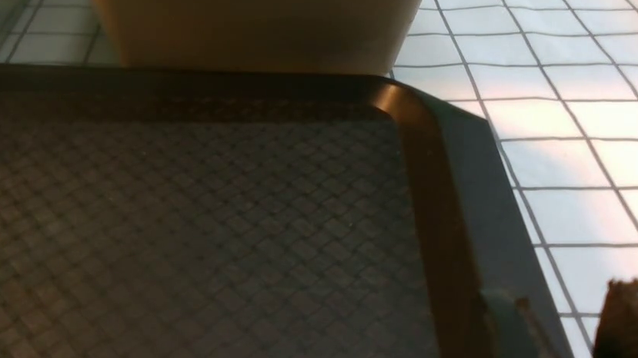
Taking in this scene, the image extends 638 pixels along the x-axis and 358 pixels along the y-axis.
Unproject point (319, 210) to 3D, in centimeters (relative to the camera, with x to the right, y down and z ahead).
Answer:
(0.0, 1.5, 33.5)

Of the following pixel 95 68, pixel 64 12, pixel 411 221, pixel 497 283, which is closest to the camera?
pixel 497 283

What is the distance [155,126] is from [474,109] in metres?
0.186

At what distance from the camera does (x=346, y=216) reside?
0.333 metres

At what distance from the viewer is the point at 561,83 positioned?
17.32 inches

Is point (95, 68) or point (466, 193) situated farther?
point (95, 68)

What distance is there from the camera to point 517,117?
0.411 m

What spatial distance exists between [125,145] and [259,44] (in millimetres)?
96

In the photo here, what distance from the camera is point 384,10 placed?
1.260 ft

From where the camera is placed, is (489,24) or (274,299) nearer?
(274,299)

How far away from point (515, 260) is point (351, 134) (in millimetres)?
129

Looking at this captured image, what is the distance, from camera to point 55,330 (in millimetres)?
276

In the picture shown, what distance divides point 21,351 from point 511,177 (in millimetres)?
246

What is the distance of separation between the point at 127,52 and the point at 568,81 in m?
0.271

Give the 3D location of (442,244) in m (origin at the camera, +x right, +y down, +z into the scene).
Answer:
(0.054, 0.029, 0.310)

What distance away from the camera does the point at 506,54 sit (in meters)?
0.466

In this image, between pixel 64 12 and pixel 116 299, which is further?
pixel 64 12

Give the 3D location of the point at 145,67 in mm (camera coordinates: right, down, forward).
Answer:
(-103, -66, 408)

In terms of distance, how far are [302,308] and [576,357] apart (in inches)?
4.33

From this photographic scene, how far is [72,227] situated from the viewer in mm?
320

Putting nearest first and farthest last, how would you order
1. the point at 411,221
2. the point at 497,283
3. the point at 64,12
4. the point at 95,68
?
the point at 497,283
the point at 411,221
the point at 95,68
the point at 64,12

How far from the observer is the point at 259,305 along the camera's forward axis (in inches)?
11.41

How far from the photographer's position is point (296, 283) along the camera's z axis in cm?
30.0
